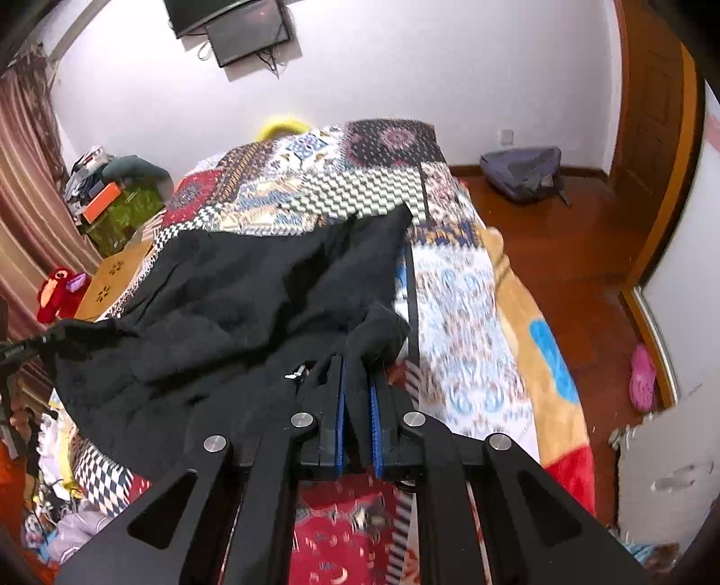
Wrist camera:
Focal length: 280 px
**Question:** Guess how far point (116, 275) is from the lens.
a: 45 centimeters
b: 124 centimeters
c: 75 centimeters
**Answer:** c

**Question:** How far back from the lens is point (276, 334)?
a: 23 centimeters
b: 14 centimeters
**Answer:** a

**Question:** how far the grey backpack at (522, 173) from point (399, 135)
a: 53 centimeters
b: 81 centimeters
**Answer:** b

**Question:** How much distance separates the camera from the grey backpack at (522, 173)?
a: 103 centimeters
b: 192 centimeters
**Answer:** a

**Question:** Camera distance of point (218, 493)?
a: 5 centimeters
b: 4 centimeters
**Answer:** a

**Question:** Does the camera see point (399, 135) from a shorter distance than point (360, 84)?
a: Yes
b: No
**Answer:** a

